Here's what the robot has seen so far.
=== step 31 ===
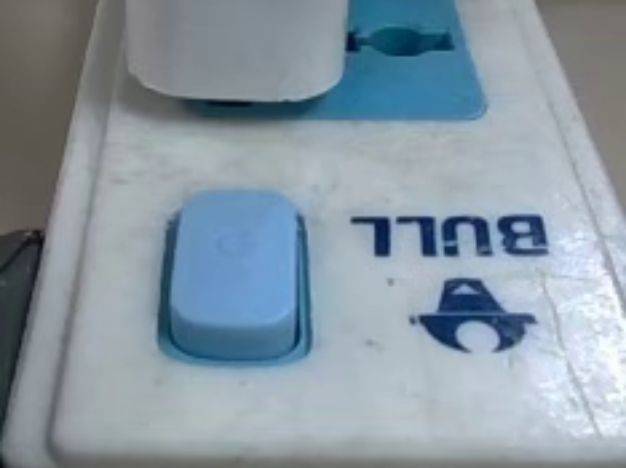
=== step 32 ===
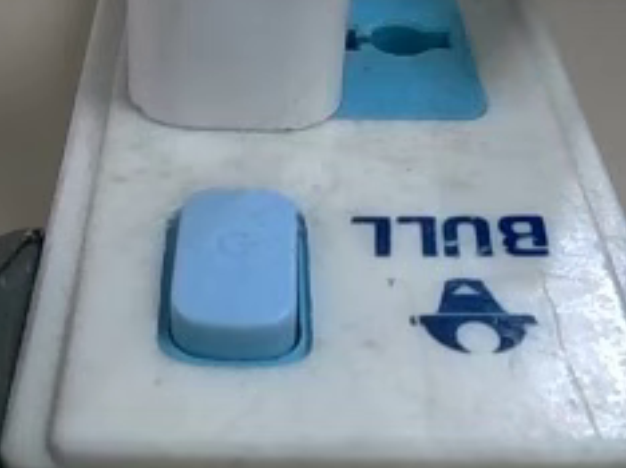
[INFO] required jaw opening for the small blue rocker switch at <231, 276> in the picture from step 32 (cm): 1.3
